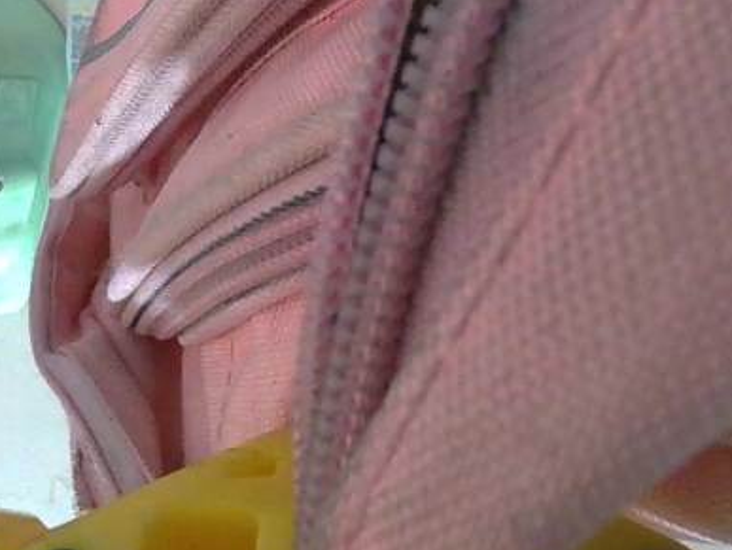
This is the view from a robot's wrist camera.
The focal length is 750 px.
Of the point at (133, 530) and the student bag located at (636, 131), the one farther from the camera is the point at (133, 530).
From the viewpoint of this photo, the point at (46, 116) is four hundred eighty-three millimetres away.
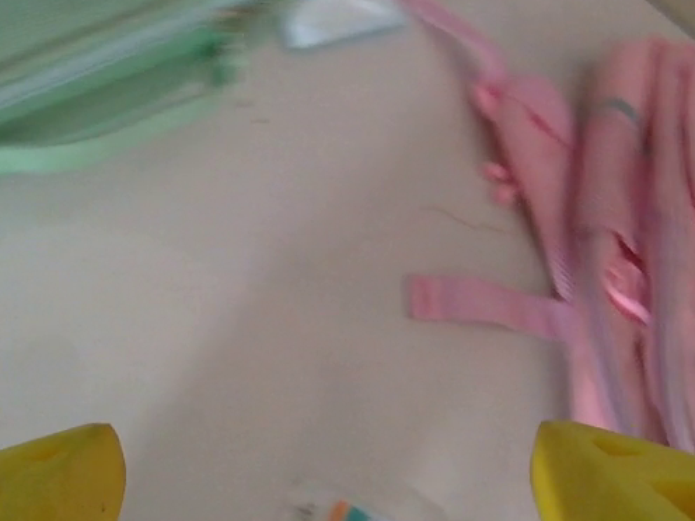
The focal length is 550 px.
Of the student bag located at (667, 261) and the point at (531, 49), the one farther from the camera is the point at (531, 49).
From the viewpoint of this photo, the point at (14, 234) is two hundred twenty-five millimetres away.
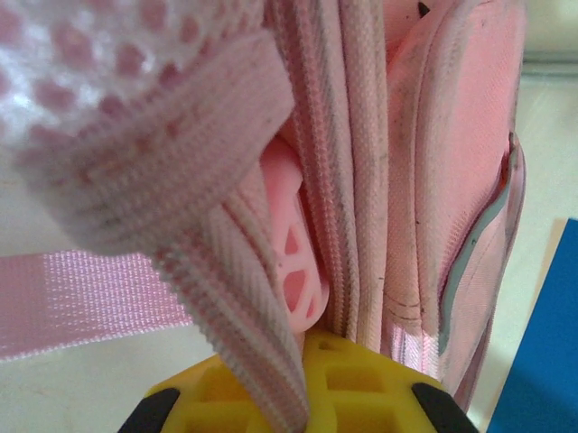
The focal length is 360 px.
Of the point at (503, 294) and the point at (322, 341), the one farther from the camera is the point at (503, 294).
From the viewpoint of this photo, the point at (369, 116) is sixty-five millimetres away.
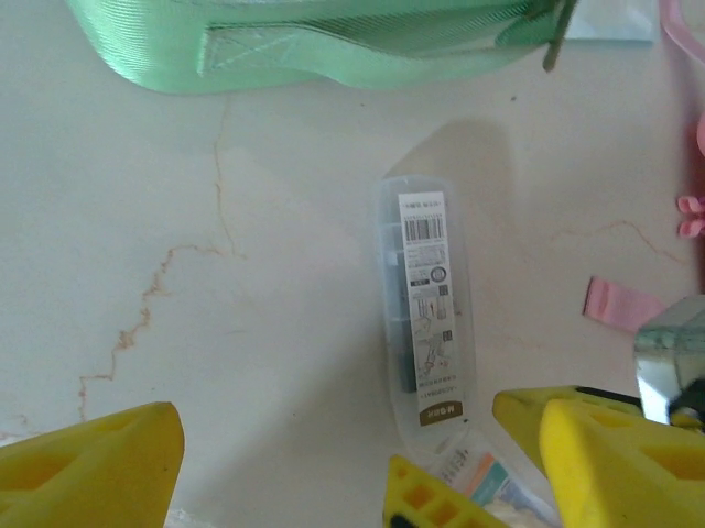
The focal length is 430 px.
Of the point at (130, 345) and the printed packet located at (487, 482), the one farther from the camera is the printed packet located at (487, 482).
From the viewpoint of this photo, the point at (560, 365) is two hundred fifty-eight millimetres away.
